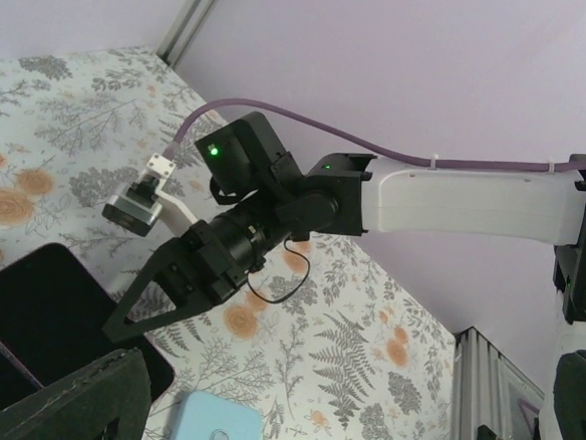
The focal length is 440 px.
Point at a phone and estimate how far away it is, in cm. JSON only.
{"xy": [42, 303], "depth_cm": 32.4}
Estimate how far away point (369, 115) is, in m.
0.704
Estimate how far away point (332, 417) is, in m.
0.468
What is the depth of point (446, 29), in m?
0.627
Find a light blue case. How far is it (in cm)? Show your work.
Position in the image: (216, 433)
Endpoints: (175, 424), (262, 424)
Apparent size = 262 - 175 = 87 px
Physical size ≈ 7.8 cm
Distance from the camera = focal length · physical size / apparent size = 440 · 7.8 / 87 = 39.4 cm
